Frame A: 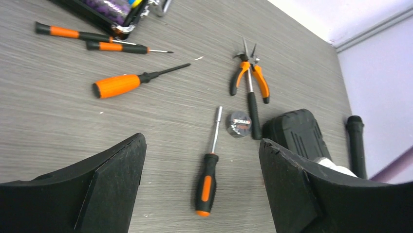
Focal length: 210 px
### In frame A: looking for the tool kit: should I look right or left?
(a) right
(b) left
(b) left

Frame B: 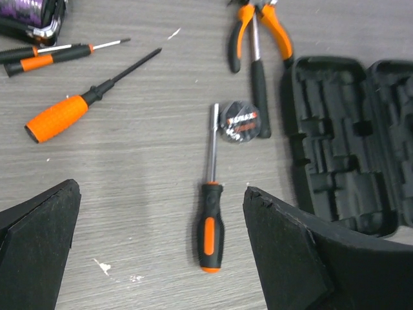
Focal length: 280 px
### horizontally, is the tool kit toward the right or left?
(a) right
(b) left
(a) right

